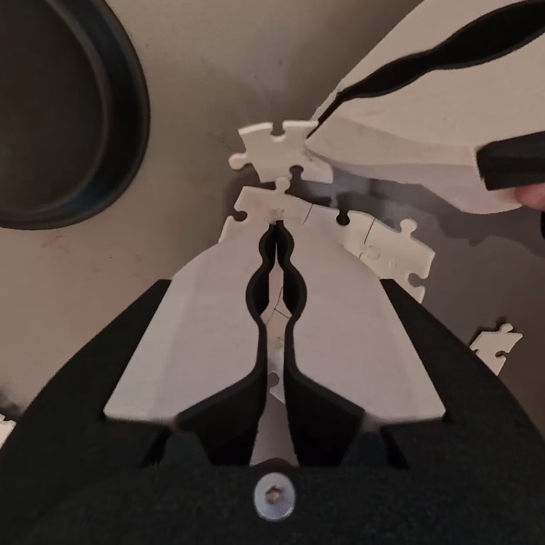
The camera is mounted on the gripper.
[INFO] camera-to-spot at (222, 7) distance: 11 cm
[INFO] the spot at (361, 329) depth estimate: 8 cm
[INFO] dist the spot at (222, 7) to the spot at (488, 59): 8 cm
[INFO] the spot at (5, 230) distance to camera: 14 cm
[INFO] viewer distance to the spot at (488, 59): 7 cm
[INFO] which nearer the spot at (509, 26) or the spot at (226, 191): the spot at (509, 26)
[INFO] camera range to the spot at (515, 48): 7 cm
